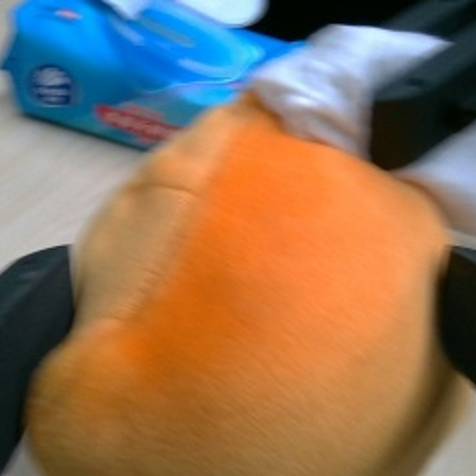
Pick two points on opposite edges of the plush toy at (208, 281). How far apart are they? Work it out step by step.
Real size ≈ 7.5 cm
Endpoints: (76, 281), (439, 281)
Size in pixels = 439 − 76 = 363 px
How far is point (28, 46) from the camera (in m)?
0.264
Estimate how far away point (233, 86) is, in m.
0.275
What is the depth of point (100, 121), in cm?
28.1
